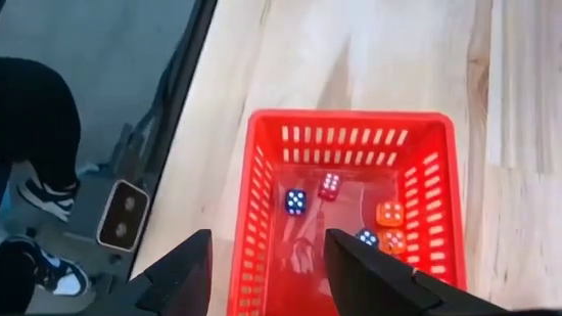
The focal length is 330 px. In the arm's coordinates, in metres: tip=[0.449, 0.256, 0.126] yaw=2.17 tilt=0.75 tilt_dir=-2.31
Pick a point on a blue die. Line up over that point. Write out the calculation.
Blue die: pixel (294, 197)
Going straight down, the gripper lands at: (296, 276)
Offset right in the image ≈ 0.002 m
Offset up in the image ≈ 0.049 m
Image right, in the arm's axes = (cos(yaw), sin(yaw)) = (cos(2.17), sin(2.17)) = (-0.564, 0.826)
Image up, in the arm's axes = (-sin(yaw), cos(yaw)) = (-0.826, -0.564)
Move = offset right × image right + offset up × image up = 0.002 × (-0.564, 0.826) + 0.049 × (-0.826, -0.564) = (-0.042, -0.026) m
Target = tip + move = (0.449, 0.256) + (-0.042, -0.026) = (0.407, 0.230) m
Distance to move = √((-0.042)² + (-0.026)²) = 0.049 m
Lined up to begin with (within 0.02 m)? 0.049 ≥ 0.02, so no
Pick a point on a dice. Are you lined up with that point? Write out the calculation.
Dice: pixel (390, 213)
Going straight down, the gripper lands at: (296, 276)
Offset right in the image ≈ 0.063 m
Offset up in the image ≈ 0.036 m
Image right, in the arm's axes = (cos(yaw), sin(yaw)) = (cos(2.17), sin(2.17)) = (-0.564, 0.826)
Image up, in the arm's axes = (-sin(yaw), cos(yaw)) = (-0.826, -0.564)
Move = offset right × image right + offset up × image up = 0.063 × (-0.564, 0.826) + 0.036 × (-0.826, -0.564) = (-0.065, 0.032) m
Target = tip + move = (0.449, 0.256) + (-0.065, 0.032) = (0.384, 0.288) m
Distance to move = √((-0.065)² + 0.032²) = 0.072 m
Lined up (within 0.02 m)? 0.072 ≥ 0.02, so no
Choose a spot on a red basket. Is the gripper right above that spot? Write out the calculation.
Red basket: pixel (388, 149)
Going straight down, the gripper lands at: (296, 276)
Offset right in the image ≈ 0.065 m
Offset up in the image ≈ 0.074 m
Image right, in the arm's axes = (cos(yaw), sin(yaw)) = (cos(2.17), sin(2.17)) = (-0.564, 0.826)
Image up, in the arm's axes = (-sin(yaw), cos(yaw)) = (-0.826, -0.564)
Move = offset right × image right + offset up × image up = 0.065 × (-0.564, 0.826) + 0.074 × (-0.826, -0.564) = (-0.098, 0.012) m
Target = tip + move = (0.449, 0.256) + (-0.098, 0.012) = (0.351, 0.268) m
Distance to move = √((-0.098)² + 0.012²) = 0.099 m
Lined up (within 0.02 m)? 0.099 ≥ 0.02, so no
